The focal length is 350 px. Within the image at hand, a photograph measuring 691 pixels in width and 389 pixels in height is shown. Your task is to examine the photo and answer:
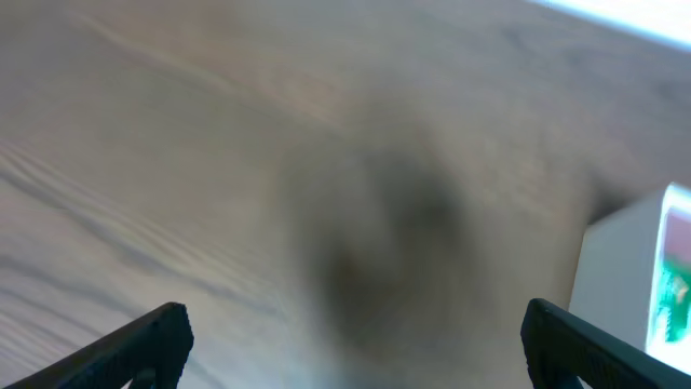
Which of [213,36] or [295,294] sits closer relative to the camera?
[295,294]

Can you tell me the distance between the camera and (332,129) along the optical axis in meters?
0.372

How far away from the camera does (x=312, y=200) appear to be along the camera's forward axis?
0.335m

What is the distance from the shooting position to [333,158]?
1.169 ft

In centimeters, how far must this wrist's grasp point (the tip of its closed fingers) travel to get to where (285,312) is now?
21.1

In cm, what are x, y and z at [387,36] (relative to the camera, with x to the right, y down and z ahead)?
(4.9, -20.0, 43.9)

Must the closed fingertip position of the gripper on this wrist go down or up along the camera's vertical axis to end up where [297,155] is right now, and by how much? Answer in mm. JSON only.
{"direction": "up", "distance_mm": 75}

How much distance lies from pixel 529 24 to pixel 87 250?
56.7cm

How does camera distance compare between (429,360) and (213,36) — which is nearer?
(429,360)

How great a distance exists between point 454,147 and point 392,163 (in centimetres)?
7.0

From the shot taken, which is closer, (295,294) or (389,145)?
(295,294)

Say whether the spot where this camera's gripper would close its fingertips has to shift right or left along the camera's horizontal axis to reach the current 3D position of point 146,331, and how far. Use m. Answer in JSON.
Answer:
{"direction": "left", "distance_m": 0.043}

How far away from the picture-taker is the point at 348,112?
382 mm

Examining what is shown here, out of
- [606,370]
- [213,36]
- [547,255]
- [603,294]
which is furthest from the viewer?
[213,36]

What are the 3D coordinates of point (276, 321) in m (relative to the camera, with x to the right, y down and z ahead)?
(-0.058, 0.103, 0.286)

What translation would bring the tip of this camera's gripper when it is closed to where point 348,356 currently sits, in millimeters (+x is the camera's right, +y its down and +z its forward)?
(1, 94, 183)

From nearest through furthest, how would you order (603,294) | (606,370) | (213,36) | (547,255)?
(606,370) < (603,294) < (547,255) < (213,36)

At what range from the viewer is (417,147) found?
368 mm

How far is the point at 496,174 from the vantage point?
35.8 cm

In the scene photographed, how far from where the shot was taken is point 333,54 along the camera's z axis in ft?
1.377

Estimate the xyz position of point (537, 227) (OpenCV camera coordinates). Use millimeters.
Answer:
(181, 31, 335)

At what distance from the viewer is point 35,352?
10.51 inches

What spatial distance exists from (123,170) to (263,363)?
0.228 m

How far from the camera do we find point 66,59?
0.395 metres

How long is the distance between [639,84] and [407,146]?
312mm

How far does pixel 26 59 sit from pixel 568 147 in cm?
61.1

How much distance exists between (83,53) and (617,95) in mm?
629
